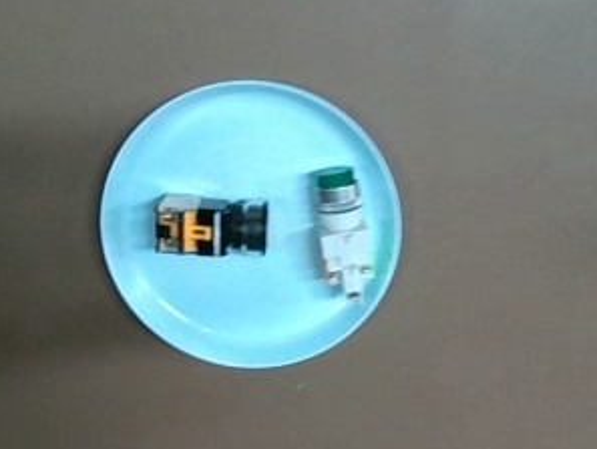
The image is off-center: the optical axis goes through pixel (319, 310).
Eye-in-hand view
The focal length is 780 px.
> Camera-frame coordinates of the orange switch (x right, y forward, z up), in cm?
-6.6, 46.3, 4.9
